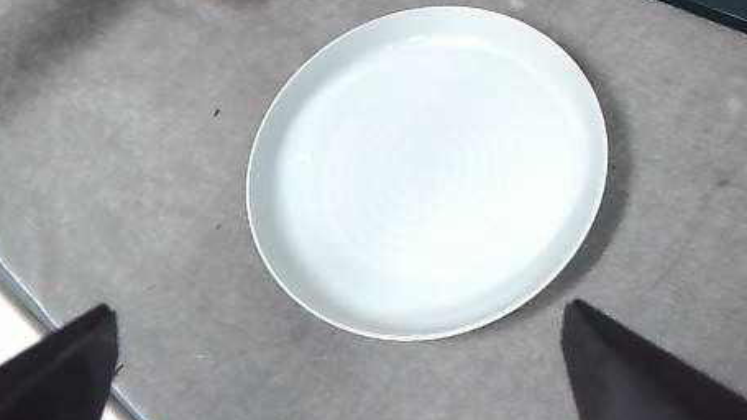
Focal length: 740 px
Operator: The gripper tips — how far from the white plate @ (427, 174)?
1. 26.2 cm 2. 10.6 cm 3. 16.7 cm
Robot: 1
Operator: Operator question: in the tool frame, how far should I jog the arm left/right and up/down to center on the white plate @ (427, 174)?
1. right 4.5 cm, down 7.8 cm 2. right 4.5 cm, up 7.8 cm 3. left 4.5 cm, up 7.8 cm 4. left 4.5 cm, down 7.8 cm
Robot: 1
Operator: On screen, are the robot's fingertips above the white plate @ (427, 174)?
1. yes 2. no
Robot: 2
